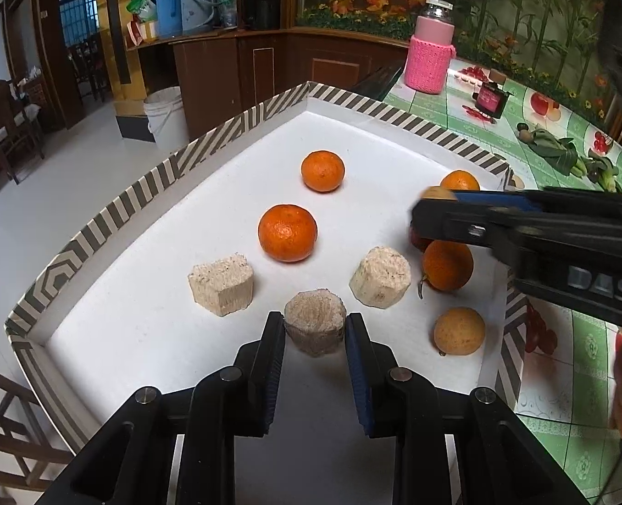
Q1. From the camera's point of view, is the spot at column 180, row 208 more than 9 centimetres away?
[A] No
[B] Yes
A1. B

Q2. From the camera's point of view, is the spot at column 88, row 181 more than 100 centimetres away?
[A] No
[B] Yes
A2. B

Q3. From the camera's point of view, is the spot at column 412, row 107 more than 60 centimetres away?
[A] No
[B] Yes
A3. A

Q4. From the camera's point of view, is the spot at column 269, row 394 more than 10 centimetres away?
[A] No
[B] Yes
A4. A

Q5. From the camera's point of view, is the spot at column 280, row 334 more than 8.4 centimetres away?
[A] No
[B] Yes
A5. B

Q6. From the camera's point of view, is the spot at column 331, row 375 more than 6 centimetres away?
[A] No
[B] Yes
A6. B

